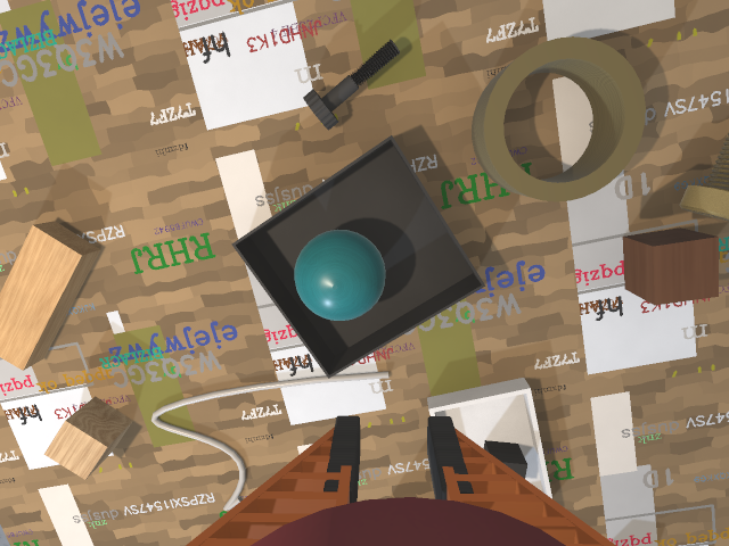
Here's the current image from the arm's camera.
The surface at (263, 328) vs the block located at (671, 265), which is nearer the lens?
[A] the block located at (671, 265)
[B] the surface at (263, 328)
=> [A]
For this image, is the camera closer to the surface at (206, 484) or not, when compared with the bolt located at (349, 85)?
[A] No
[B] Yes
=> [A]
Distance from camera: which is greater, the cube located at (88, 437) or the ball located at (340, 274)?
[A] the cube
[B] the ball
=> [A]
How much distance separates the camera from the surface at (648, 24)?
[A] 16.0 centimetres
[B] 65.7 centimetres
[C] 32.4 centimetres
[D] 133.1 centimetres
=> [C]
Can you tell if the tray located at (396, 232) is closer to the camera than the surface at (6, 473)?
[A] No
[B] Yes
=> [B]
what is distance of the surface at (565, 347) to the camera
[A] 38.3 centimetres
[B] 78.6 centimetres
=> [A]
